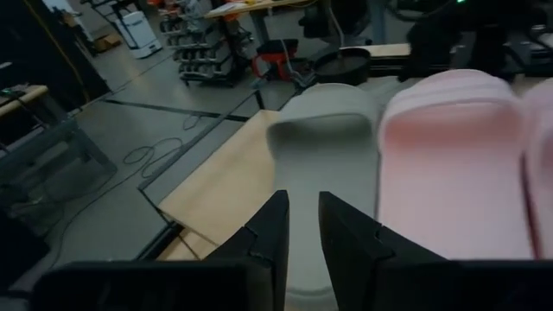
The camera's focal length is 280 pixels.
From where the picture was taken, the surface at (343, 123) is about 9.5 inches away.
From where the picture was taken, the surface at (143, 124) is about 125.7 inches away.
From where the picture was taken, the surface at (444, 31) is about 15.9 inches away.
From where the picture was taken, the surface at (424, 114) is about 8.1 inches away.
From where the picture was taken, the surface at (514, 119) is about 7.2 inches away.
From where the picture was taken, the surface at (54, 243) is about 80.4 inches away.
